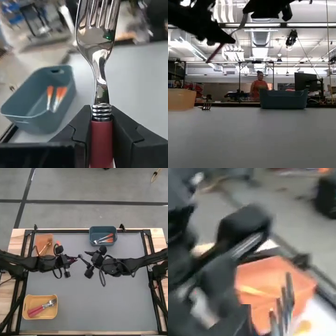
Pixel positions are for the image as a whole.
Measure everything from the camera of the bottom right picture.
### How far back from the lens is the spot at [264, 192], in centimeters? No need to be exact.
418 centimeters.

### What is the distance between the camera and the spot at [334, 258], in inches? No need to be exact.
100 inches.

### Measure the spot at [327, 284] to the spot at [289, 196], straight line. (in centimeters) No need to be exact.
238 centimeters.

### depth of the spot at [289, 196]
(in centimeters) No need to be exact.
420 centimeters.

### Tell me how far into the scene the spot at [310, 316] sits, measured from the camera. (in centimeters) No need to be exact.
51 centimeters.

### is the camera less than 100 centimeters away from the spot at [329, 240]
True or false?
False.

